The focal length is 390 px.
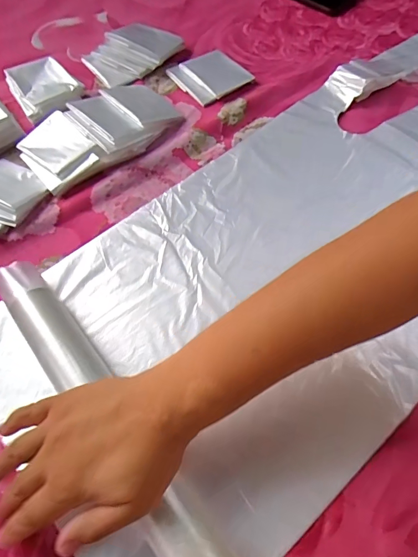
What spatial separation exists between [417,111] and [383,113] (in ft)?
0.133

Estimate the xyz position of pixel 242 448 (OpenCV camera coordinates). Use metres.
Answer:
(0.025, 0.129, 0.295)

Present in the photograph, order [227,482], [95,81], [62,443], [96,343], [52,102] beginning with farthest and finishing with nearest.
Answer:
[95,81]
[52,102]
[96,343]
[227,482]
[62,443]

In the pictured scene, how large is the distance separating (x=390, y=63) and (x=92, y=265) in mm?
445

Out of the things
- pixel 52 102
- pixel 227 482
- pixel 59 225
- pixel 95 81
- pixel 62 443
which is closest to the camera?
pixel 62 443

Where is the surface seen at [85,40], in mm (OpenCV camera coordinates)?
(-176, -340, 555)

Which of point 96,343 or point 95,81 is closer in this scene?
point 96,343

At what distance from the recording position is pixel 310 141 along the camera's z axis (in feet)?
1.446

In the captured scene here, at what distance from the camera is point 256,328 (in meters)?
0.232

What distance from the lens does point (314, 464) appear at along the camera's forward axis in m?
0.288

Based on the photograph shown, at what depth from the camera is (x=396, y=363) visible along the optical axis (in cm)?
31.9

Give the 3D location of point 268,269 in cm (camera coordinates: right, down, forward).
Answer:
(5.5, -0.8, 36.1)

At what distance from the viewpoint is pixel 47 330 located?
0.308 m

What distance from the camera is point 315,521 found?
0.271 metres

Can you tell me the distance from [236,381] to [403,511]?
0.166 metres

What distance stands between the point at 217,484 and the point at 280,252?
0.671 feet

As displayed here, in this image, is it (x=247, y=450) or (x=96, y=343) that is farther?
(x=96, y=343)

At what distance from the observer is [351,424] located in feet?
0.983

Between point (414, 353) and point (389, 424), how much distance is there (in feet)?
0.211

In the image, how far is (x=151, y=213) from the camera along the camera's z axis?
40.1 centimetres

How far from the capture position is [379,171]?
1.377 ft

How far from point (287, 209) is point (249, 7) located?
369 millimetres
